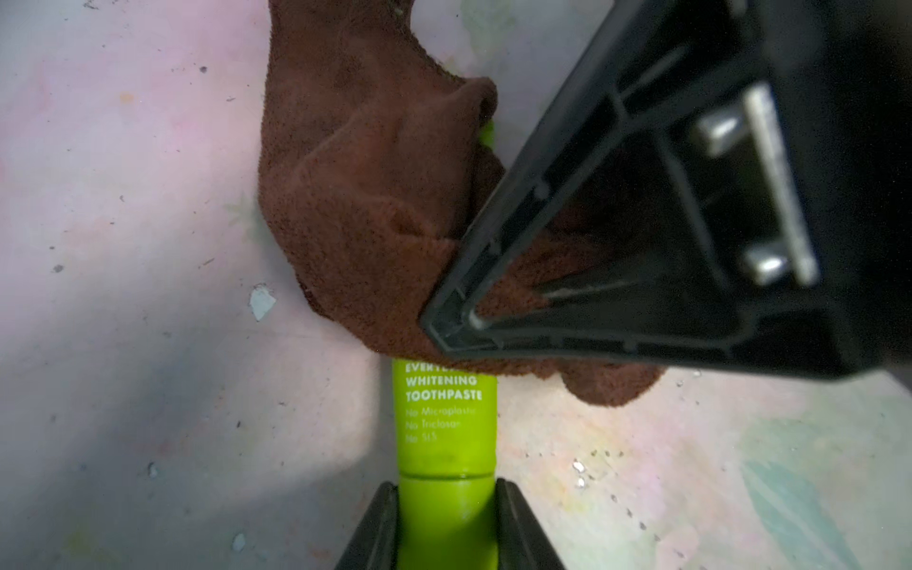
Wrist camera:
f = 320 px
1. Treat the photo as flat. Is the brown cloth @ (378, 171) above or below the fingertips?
above
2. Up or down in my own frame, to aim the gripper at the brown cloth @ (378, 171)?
up
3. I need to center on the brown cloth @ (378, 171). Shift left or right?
left
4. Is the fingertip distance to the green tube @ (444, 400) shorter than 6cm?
yes
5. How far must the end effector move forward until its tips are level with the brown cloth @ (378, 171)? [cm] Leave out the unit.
6.2
